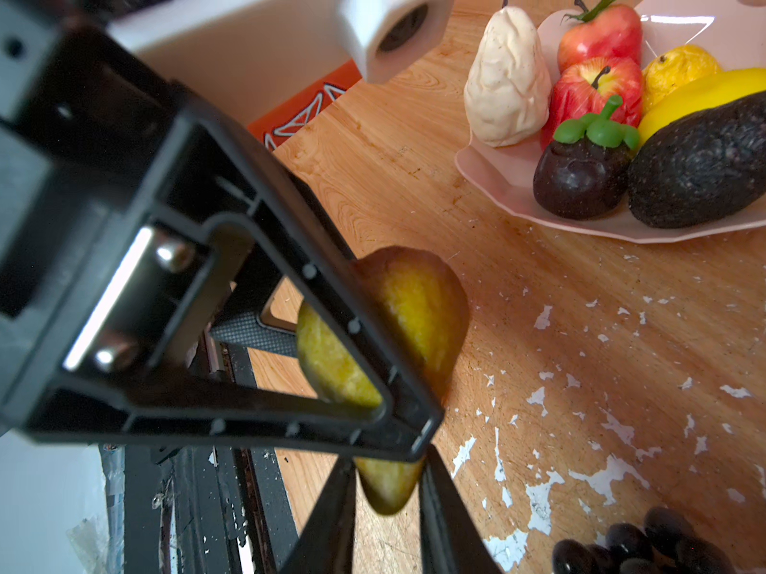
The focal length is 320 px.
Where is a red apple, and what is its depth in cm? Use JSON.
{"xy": [598, 78], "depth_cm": 23.6}
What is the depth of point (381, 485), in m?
0.088
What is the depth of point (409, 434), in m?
0.083
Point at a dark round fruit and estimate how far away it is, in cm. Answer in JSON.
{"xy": [668, 527], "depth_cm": 14.4}
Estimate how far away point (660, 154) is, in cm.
17.6
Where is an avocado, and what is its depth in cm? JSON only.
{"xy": [706, 166], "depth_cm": 15.9}
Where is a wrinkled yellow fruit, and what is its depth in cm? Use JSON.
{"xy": [687, 62], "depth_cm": 23.0}
